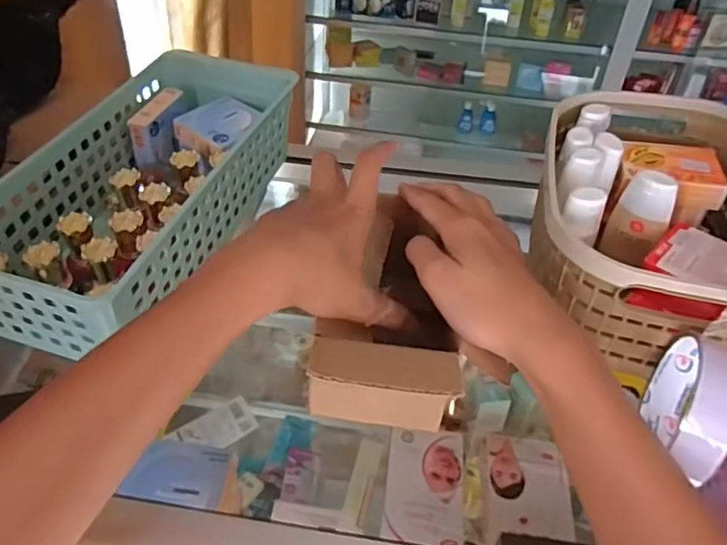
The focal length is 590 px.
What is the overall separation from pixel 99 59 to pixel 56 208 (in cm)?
41.4

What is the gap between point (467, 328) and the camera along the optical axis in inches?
12.84

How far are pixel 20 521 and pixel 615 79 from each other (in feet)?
5.731

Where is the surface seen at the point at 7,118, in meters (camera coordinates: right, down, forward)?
(-0.280, -0.122, 0.449)

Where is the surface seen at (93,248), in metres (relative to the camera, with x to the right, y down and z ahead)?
(-0.180, -0.018, 0.390)

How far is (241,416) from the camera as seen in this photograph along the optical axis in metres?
0.856

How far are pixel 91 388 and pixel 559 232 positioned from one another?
10.86 inches

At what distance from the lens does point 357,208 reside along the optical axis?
345 mm

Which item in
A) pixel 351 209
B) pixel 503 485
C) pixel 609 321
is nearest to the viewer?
pixel 351 209

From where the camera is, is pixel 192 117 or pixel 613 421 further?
pixel 192 117

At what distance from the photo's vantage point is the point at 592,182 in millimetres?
442

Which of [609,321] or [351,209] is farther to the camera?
[609,321]

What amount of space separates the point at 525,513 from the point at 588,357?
28.3cm

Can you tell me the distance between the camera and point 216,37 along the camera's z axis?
44.42 inches

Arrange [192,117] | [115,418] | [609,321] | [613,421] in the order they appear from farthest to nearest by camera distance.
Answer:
[192,117]
[609,321]
[613,421]
[115,418]

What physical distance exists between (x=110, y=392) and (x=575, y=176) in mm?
335

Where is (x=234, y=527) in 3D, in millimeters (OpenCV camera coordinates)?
(-98, 190, 469)

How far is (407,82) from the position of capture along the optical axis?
1842 millimetres

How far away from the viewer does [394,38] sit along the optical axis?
1.872 meters

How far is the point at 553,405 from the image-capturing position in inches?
12.21

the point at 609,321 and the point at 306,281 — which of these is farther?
the point at 609,321

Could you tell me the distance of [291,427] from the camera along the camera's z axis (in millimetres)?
853

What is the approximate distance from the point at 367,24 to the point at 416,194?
5.205ft
